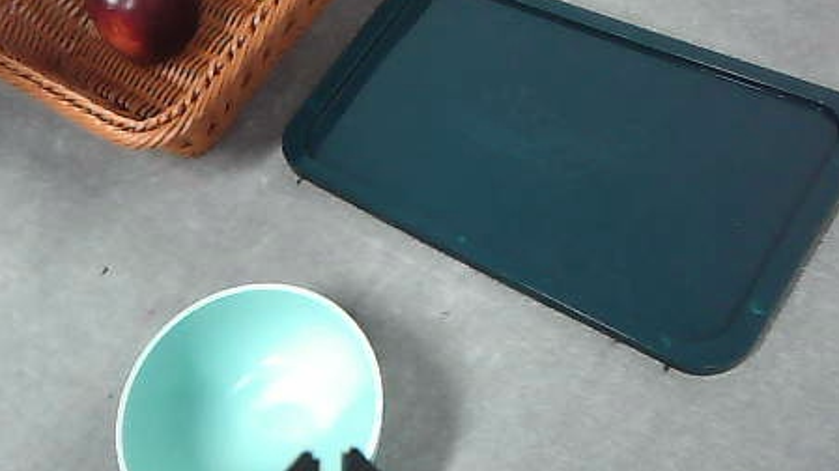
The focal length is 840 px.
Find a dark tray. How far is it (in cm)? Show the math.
Pixel: (645, 180)
Opposite edges: (361, 32), (806, 254)
Apparent size = √((806 − 361)² + (254 − 32)²) = 497 px
Real size ≈ 26.7 cm
Depth = focal length × real size ÷ apparent size = 840 × 26.7 ÷ 497 = 45.1 cm
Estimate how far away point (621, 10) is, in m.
0.473
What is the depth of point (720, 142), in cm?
41.9
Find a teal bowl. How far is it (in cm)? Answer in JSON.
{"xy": [260, 376], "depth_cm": 41.7}
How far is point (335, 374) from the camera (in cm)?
40.6
